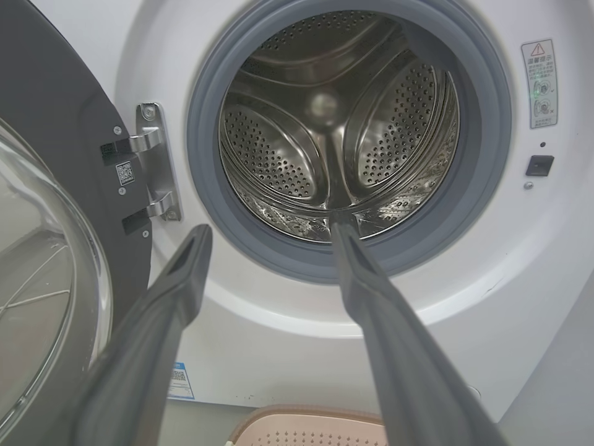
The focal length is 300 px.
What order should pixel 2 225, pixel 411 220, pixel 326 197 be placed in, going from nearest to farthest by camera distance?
pixel 2 225 < pixel 411 220 < pixel 326 197

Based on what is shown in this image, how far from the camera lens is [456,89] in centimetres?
33.5

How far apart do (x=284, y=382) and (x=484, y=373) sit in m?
0.302

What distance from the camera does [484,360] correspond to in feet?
1.489

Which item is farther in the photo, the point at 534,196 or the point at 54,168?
the point at 534,196

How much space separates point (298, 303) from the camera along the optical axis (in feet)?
1.454

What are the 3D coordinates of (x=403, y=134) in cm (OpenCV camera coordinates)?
(24.2, -20.0, 70.8)

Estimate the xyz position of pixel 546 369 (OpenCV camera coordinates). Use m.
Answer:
(0.511, 0.301, 0.647)

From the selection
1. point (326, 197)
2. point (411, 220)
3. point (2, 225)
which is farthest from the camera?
point (326, 197)

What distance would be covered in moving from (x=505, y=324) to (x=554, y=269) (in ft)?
0.318

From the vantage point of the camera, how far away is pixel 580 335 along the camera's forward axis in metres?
0.724

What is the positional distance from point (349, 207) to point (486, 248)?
16.65 inches

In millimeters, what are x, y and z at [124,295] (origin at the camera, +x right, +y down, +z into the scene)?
(-180, 76, 310)

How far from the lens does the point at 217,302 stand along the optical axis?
1.387 feet

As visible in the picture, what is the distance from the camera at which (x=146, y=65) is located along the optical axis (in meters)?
0.294

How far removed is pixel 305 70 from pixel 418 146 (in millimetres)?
306

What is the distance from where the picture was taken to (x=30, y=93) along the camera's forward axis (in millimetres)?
199

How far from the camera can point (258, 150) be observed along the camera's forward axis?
73.5 cm

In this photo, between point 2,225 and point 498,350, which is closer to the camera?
point 2,225

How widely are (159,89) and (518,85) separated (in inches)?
13.80

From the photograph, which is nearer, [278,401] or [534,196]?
[534,196]

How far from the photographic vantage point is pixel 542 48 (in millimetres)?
273

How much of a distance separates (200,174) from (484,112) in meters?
0.302
